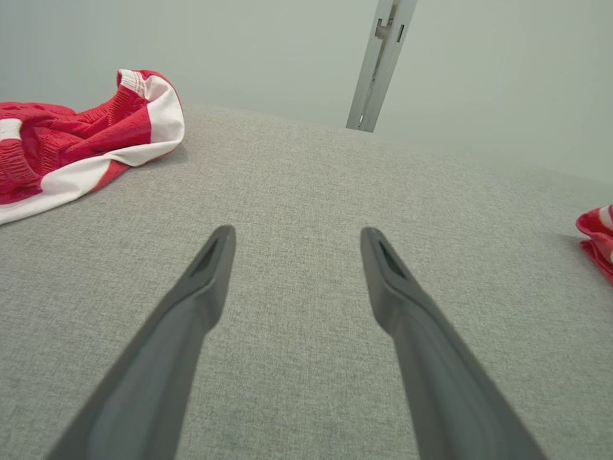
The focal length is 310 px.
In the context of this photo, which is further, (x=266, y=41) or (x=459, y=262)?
(x=266, y=41)

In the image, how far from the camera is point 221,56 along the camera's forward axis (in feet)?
2.277

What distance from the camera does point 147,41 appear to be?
66.7 centimetres

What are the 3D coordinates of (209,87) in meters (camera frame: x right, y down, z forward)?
(-0.237, -0.349, 0.734)

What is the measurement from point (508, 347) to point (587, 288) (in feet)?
0.387

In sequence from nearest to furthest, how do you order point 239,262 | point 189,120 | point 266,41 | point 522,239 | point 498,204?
point 239,262 < point 522,239 < point 498,204 < point 189,120 < point 266,41

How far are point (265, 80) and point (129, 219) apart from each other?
0.610 meters

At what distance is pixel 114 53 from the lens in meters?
0.678

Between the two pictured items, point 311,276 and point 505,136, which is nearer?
point 311,276

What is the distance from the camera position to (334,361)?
0.187 m

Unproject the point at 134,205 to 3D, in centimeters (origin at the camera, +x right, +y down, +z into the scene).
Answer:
(-13.9, -2.0, 24.4)

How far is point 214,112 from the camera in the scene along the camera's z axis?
426mm

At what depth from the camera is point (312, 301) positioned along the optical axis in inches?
8.30

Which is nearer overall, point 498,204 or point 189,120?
point 498,204

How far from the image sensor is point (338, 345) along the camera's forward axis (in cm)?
19.4

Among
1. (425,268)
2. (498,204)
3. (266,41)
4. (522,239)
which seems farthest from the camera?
(266,41)

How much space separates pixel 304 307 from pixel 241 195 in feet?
0.400

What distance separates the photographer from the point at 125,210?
0.781 ft

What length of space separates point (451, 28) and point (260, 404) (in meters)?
0.808

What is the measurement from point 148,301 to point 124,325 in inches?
0.74

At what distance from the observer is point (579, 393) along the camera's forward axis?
20.1cm

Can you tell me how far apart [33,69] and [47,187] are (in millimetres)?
742

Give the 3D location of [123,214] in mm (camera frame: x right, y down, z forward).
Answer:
(-143, -12, 234)
